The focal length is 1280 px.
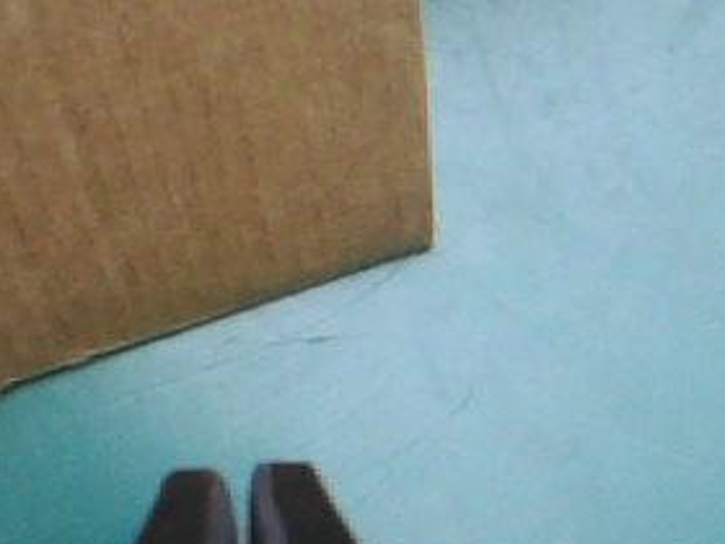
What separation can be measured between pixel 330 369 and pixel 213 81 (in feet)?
0.199

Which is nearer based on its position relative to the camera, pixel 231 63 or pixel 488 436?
pixel 231 63

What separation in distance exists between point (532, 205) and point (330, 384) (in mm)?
46

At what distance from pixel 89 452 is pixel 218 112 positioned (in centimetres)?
6.4

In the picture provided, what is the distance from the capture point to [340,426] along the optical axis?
20.9 cm

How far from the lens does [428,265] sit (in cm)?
21.6

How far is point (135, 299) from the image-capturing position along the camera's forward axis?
0.652 feet

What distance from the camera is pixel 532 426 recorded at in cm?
21.3

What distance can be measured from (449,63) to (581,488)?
7.4cm

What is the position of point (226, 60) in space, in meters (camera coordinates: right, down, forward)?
(-0.018, -0.028, 0.167)

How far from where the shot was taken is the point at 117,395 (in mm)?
207

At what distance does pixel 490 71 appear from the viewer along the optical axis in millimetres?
223

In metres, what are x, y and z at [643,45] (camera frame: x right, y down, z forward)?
(0.048, -0.039, 0.227)

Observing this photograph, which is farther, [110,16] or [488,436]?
[488,436]

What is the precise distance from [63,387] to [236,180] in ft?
0.159

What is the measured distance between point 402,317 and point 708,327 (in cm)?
5.0

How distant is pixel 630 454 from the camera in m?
0.213

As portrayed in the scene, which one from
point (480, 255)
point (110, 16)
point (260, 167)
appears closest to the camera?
point (110, 16)

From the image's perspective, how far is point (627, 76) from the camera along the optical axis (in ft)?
0.740

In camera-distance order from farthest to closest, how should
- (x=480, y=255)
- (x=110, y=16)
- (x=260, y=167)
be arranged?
1. (x=480, y=255)
2. (x=260, y=167)
3. (x=110, y=16)

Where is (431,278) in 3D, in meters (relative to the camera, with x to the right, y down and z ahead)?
(0.011, 0.001, 0.215)

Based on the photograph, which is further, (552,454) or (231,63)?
(552,454)

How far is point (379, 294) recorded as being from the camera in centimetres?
21.4
